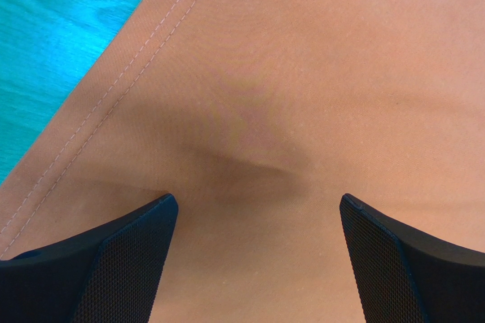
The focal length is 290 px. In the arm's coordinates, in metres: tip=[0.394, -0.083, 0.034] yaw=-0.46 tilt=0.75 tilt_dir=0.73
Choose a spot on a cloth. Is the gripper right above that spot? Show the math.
Cloth: at (258, 106)
Going straight down, the gripper lands at: (248, 192)
Gap right in the image ~ 0.006 m
Gap up in the image ~ 0.048 m
Image right, in the arm's axes = (cos(yaw), sin(yaw)) = (cos(-0.46), sin(-0.46)) = (0.896, -0.444)
Image up, in the arm's axes = (-sin(yaw), cos(yaw)) = (0.444, 0.896)
Move = gap right * image right + gap up * image up = 0.006 * (0.896, -0.444) + 0.048 * (0.444, 0.896) = (0.027, 0.040) m
Goal = tip + move = (0.394, -0.083) + (0.027, 0.040) = (0.421, -0.043) m
Distance to move = sqrt(0.027**2 + 0.040**2) = 0.048 m
Lined up (within 0.02 m)? 0.048 >= 0.02, so no
